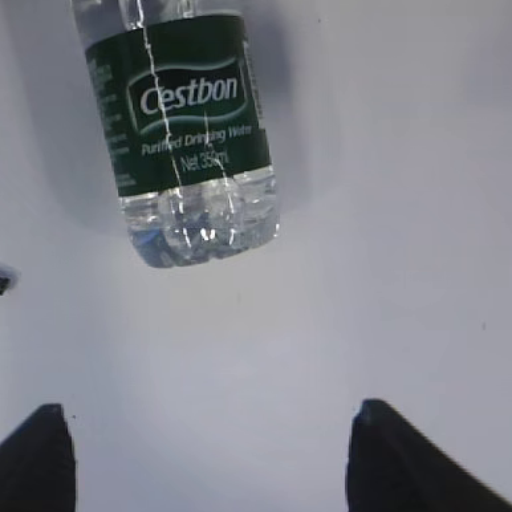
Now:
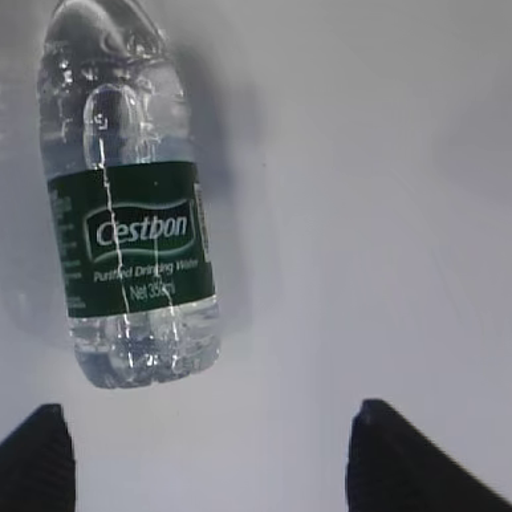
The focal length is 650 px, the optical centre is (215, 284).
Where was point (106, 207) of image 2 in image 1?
[149, 71]
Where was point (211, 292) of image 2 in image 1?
[267, 161]
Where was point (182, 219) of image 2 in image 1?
[232, 81]
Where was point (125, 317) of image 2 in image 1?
[177, 191]
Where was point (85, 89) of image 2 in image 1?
out of view
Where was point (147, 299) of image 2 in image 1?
[200, 170]
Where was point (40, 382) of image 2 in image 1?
[96, 268]
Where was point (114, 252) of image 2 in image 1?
[161, 121]
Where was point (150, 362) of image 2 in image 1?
[207, 238]
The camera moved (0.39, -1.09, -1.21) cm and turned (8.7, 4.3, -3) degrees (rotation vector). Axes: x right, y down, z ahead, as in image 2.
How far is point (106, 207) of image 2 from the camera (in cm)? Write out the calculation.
In image 1: (149, 71)
Lens distortion: small
Without the rotation = (149, 71) rotated by (-8.7, -4.3, 3) degrees = (111, 170)
Parallax in y = 170 − 207 = -37 px
Pixels from centre = 170 − 284 = -114 px
Depth = (focal length × move down − pixels from centre × move ahead) / parallax = (650 × (-1.09) − (-114) × (-1.21)) / (-37) = (-708.5 − 137.94) / (-37) = -846.44 / (-37) = 22.9 cm
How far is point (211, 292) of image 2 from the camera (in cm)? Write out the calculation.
In image 1: (267, 161)
Lens distortion: small
Without the rotation = (267, 161) rotated by (-8.7, -4.3, 3) degrees = (221, 263)
Parallax in y = 263 − 292 = -29 px
Pixels from centre = 263 − 284 = -21 px
Depth = (focal length × move down − pixels from centre × move ahead) / parallax = (650 × (-1.09) − (-21) × (-1.21)) / (-29) = (-708.5 − 25.41) / (-29) = -733.91 / (-29) = 25.3 cm
